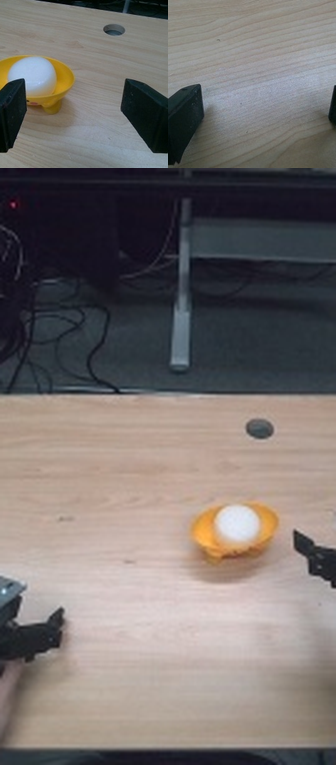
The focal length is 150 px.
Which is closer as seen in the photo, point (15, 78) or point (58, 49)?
point (15, 78)

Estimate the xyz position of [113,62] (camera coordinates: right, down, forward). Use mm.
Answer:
(54, -41, 305)

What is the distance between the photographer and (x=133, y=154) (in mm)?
200

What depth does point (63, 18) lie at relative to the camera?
1.335 feet

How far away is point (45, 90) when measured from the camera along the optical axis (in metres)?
0.19

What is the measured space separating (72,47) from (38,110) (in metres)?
0.16

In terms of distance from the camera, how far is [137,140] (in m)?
0.21

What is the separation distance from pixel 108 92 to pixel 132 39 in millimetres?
158

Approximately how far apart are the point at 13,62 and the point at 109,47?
0.20 meters

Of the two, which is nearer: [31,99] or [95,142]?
[31,99]

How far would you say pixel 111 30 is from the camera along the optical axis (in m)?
0.39

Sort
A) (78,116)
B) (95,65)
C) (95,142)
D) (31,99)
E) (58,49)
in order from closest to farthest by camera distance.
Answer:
(31,99) < (95,142) < (78,116) < (95,65) < (58,49)

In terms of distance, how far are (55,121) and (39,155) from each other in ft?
0.16

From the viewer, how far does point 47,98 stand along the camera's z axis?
0.18 metres

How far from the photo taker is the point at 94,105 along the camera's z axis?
242 millimetres

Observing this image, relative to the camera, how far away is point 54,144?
0.20m

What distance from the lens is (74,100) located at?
0.802ft

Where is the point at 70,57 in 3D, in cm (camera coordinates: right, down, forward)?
(-2.8, -5.3, 31.0)

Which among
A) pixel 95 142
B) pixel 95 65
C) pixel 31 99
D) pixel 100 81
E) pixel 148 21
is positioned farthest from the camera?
pixel 148 21

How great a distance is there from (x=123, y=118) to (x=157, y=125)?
15.5 centimetres

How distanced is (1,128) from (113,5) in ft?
6.90

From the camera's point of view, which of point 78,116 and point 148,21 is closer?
point 78,116

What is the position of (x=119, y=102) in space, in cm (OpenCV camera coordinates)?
(5.3, 2.9, 24.8)
